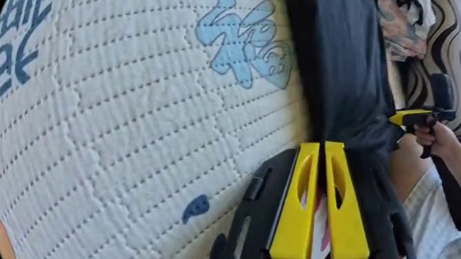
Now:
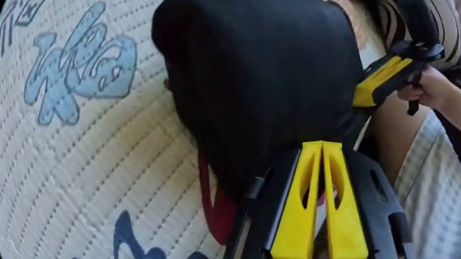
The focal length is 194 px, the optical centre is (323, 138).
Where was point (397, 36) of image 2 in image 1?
[419, 99]
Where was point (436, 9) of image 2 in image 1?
[456, 84]
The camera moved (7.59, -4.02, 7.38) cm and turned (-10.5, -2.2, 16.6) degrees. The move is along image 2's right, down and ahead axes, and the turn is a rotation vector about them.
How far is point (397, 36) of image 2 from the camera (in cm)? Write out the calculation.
Same point in image 1: (419, 99)
Lens distortion: too large to triangulate
Estimated depth ~ 50.1 cm
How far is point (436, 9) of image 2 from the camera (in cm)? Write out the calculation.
Same point in image 1: (456, 84)
Lens distortion: too large to triangulate
Estimated depth ~ 44.1 cm
